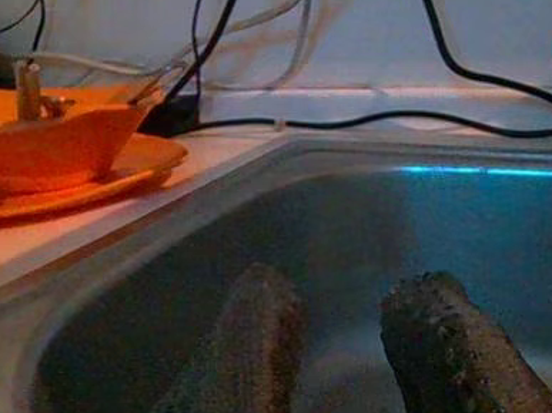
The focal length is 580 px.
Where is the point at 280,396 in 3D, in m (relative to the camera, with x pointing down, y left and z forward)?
(0.023, -0.001, 0.067)

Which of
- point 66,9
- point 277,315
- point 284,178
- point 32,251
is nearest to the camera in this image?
point 277,315

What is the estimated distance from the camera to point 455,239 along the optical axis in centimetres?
41.5

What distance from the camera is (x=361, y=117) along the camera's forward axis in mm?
522

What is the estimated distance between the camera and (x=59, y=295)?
0.263 m

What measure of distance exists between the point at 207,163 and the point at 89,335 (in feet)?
0.754

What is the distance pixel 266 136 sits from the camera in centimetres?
53.2

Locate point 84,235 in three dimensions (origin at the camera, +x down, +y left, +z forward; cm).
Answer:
(1.7, 11.0, 33.5)

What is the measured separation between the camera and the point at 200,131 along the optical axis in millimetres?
571

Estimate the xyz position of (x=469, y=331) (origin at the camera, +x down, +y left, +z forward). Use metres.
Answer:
(0.017, -0.026, 0.074)

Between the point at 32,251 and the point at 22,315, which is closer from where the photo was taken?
the point at 22,315

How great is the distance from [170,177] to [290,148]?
10.2 centimetres

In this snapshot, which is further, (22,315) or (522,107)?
(522,107)

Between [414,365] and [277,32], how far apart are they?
49.3 centimetres

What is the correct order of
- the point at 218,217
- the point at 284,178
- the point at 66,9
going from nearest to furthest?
the point at 218,217 → the point at 284,178 → the point at 66,9

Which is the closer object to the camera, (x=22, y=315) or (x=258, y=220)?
(x=22, y=315)

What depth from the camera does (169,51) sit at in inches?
23.38

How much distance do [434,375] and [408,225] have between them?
1.181ft

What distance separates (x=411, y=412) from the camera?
0.085 m

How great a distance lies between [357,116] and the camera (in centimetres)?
52.4

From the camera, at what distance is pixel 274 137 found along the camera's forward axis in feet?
1.721

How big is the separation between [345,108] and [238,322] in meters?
0.468

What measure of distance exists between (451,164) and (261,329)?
1.194 feet
